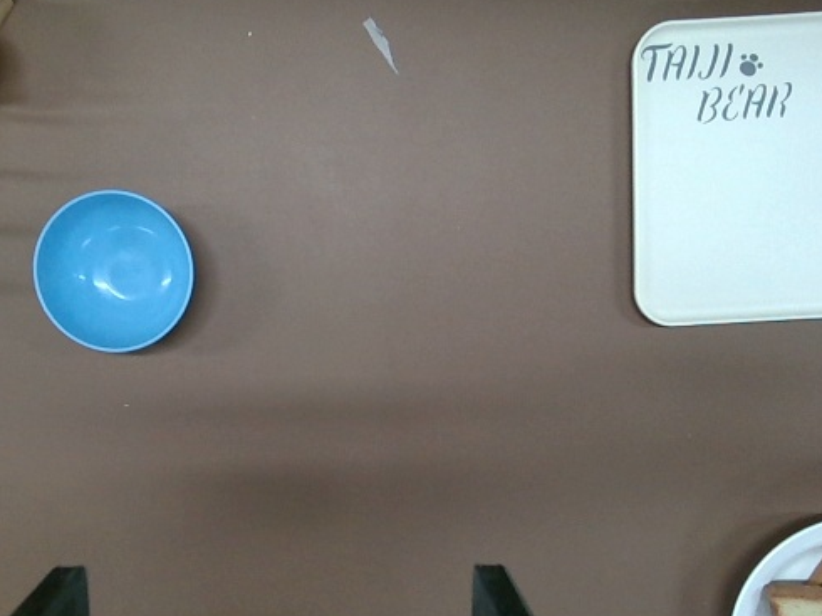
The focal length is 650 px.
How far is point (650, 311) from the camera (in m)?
0.586
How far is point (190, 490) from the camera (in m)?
0.612
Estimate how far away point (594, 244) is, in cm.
58.5
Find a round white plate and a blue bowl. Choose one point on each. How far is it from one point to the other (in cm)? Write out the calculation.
Round white plate: pixel (794, 559), depth ≈ 59.7 cm
Blue bowl: pixel (111, 266), depth ≈ 58.0 cm
Gap in the image plane ≈ 68.2 cm
Depth gap = 59.7 - 58.0 = 1.7 cm
Total distance = sqrt(gap in the image plane^2 + depth gap^2) = sqrt(68.2^2 + 1.7^2) = 68.2 cm
